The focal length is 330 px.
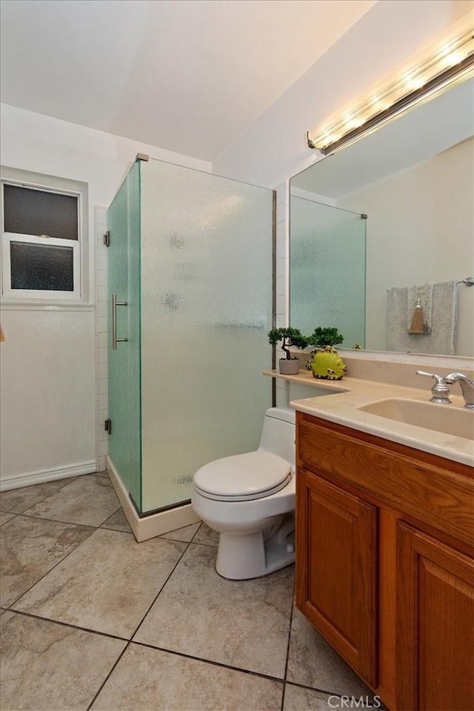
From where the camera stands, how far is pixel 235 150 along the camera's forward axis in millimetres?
2418

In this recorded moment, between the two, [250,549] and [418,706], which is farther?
[250,549]

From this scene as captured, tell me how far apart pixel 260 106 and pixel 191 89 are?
1.42 ft

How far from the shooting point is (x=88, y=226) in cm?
242

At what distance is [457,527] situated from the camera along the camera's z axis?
2.16 ft

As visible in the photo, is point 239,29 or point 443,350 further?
point 239,29

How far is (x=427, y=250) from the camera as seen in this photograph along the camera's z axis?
1272 mm

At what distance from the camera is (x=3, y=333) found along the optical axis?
215 cm

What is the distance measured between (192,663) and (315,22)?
2602 millimetres

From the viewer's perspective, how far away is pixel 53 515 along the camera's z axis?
192 centimetres

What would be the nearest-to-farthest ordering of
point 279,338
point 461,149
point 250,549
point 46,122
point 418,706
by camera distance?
point 418,706 → point 461,149 → point 250,549 → point 279,338 → point 46,122

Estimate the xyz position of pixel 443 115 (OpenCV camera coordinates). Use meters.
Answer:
(0.77, -0.90, 1.23)

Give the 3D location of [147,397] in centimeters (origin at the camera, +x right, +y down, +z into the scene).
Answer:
(-47, 22, 173)

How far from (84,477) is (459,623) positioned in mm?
2388

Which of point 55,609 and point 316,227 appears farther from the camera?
point 316,227

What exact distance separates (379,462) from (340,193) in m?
1.36

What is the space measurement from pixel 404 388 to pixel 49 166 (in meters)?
2.56

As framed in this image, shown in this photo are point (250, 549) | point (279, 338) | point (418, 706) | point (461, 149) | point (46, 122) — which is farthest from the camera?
point (46, 122)

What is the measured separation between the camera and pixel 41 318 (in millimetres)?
2289

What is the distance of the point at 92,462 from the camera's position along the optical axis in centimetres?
250

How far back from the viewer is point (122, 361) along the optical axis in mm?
2053

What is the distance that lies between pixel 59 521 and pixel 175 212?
1828 millimetres

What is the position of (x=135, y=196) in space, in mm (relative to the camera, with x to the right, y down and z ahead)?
(-523, -822, 1704)
